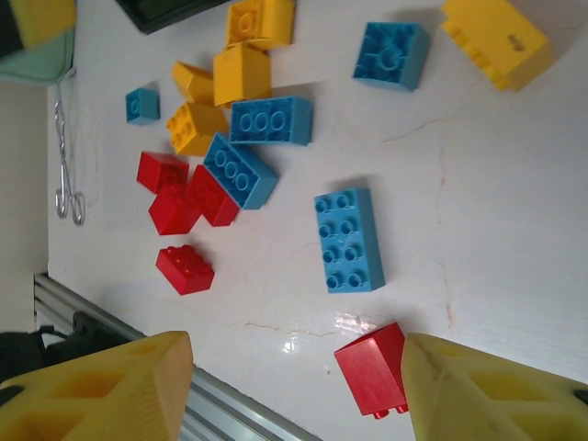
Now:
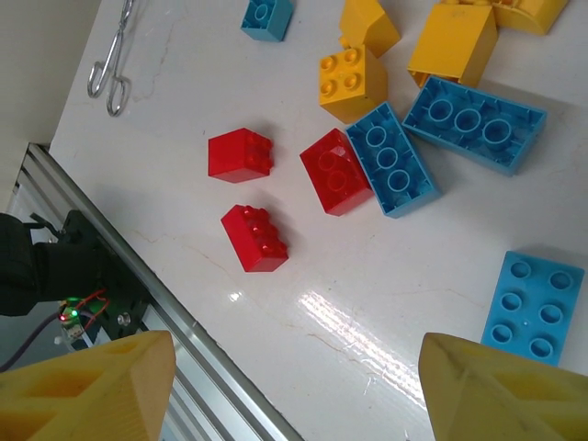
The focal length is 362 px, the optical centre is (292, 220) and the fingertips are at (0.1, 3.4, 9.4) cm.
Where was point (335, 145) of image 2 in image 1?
[202, 176]
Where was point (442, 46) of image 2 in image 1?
[226, 81]
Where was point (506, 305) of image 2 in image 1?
[322, 235]
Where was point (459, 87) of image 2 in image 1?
[248, 102]
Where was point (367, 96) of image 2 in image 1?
[201, 133]
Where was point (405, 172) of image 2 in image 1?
[244, 173]
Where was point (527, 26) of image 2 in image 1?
[275, 44]
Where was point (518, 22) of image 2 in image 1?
[269, 44]
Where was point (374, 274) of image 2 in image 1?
[265, 256]
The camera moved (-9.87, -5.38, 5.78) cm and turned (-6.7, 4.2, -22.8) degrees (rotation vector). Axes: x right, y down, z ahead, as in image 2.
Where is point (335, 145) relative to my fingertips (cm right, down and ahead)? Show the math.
In image 1: (202, 176)
Lens distortion: small
With the camera's turn undone = (202, 176) rotated by (6.7, -4.2, 22.8) degrees = (205, 93)
Parallax in x = 205 - 335 = -130 px
Pixels from centre = 205 - 292 = -87 px
Depth = (focal length × move right - pixels from centre × move ahead) / parallax = (362 × (-9.87) - (-87) × 5.78) / (-130) = (-3572.94 - (-502.86)) / (-130) = -3070.08 / (-130) = 23.6 cm
Right of the camera = (x - centre x) × depth / focal length = (335 - 292) × 23.6 / 362 = 2.8 cm
Down from the camera = (y - centre y) × depth / focal length = (145 - 220) × 23.6 / 362 = -4.9 cm
From the fingertips = (right, down, depth) - fingertips = (2.8, -4.9, 23.6) - (0.1, 3.4, 9.4) = (2.7, -8.3, 14.2) cm
Between the fingers? no
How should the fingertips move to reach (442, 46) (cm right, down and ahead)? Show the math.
In image 1: (226, 81)
Lens distortion: small
With the camera's turn undone = (226, 81) rotated by (6.7, -4.2, 22.8) degrees = (266, 8)
Parallax in x = 266 - 442 = -176 px
Pixels from centre = 266 - 292 = -26 px
Depth = (focal length × move right - pixels from centre × move ahead) / parallax = (362 × (-9.87) - (-26) × 5.78) / (-176) = (-3572.94 - (-150.28)) / (-176) = -3422.66 / (-176) = 19.4 cm
Right of the camera = (x - centre x) × depth / focal length = (442 - 292) × 19.4 / 362 = 8.0 cm
Down from the camera = (y - centre y) × depth / focal length = (46 - 220) × 19.4 / 362 = -9.3 cm
From the fingertips = (right, down, depth) - fingertips = (8.0, -9.3, 19.4) - (0.1, 3.4, 9.4) = (7.9, -12.7, 10.0) cm
Between the fingers? no
